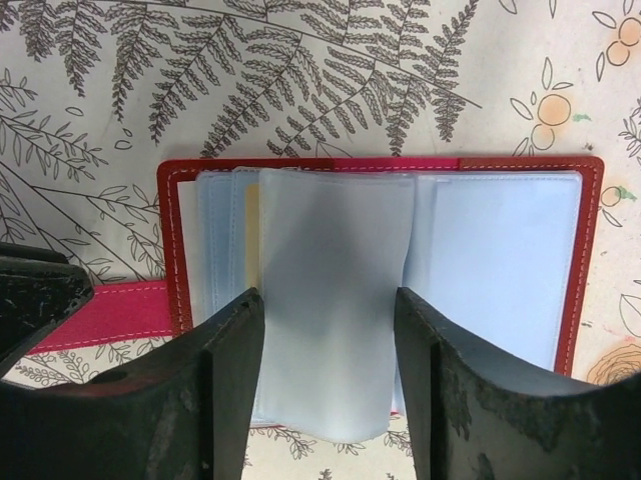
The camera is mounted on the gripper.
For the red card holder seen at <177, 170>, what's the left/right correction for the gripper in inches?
Left by 1.9 in.
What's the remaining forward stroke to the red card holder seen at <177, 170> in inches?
1.1 in.
